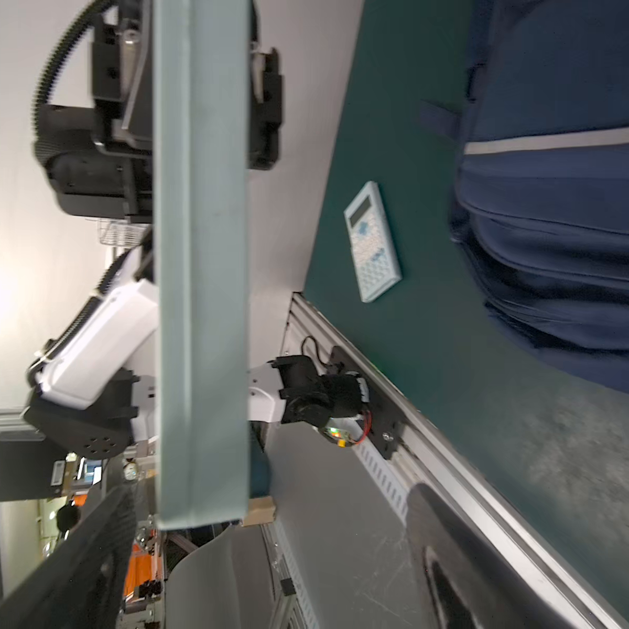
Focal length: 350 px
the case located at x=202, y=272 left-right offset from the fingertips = 1.6 cm to the left
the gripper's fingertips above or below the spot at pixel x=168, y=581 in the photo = above
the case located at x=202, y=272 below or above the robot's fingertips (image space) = above
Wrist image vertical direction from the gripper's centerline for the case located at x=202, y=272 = up
